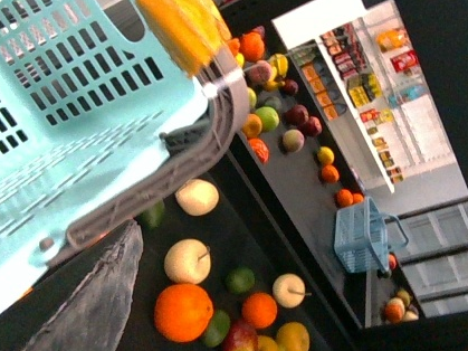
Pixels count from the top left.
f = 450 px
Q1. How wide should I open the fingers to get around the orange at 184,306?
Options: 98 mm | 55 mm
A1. 98 mm

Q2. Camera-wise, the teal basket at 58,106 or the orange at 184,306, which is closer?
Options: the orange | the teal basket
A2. the teal basket

